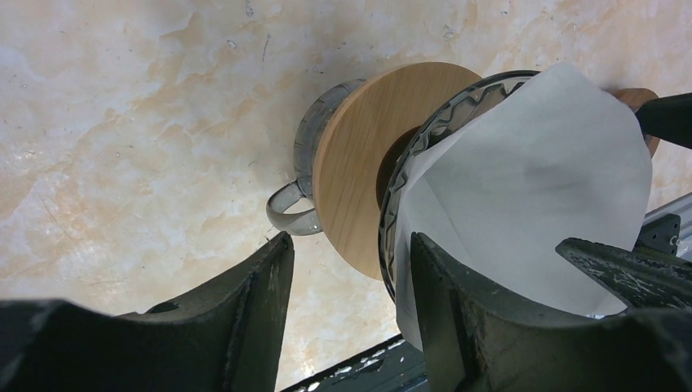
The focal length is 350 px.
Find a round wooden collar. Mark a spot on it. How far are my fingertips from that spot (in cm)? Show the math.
Where the fingertips would meet: pixel (351, 242), depth ~ 14.9 cm
Round wooden collar: pixel (388, 108), depth ~ 16.6 cm
Forward = object depth - fingertip depth = 16.6 - 14.9 = 1.7 cm
Right of the fingertips ~ 1.7 cm
Down from the fingertips ~ -6.1 cm
Distance = sqrt(forward**2 + right**2 + down**2) = sqrt(1.7**2 + 1.7**2 + (-6.1)**2) = 6.6 cm
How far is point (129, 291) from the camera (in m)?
0.252
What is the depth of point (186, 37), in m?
0.220
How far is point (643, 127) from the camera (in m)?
0.152
